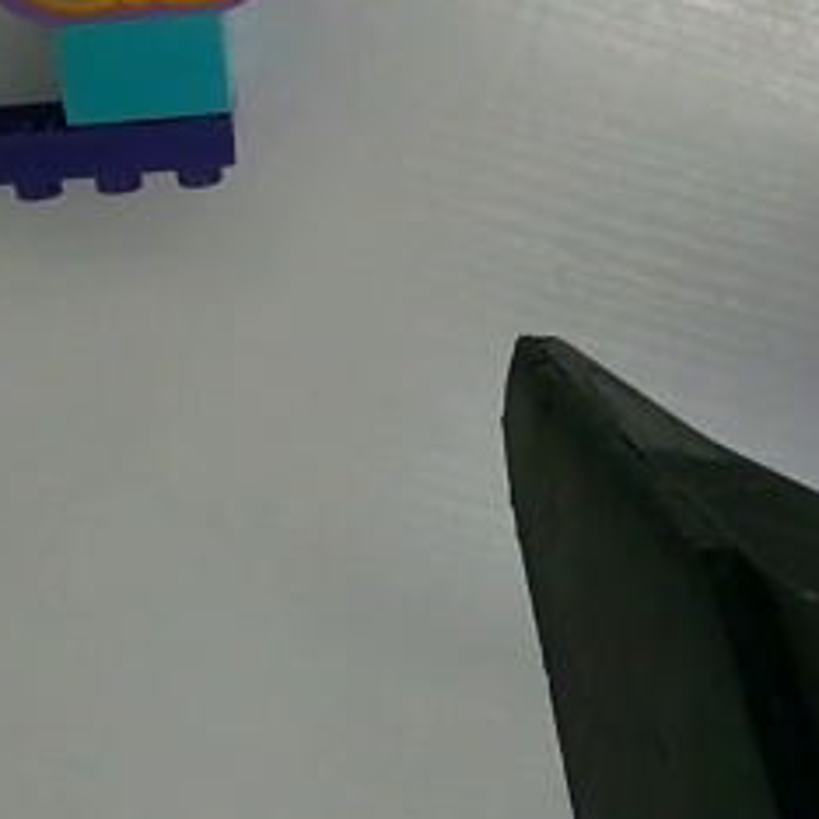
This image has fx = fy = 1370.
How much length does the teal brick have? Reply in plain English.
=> The span of the teal brick along its longest direction is 3.1 cm.
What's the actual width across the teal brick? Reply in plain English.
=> To grasp the teal brick, the gripper must open about 1.8 cm.
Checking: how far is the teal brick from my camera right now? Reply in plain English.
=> The depth of the teal brick is 25.7 cm.
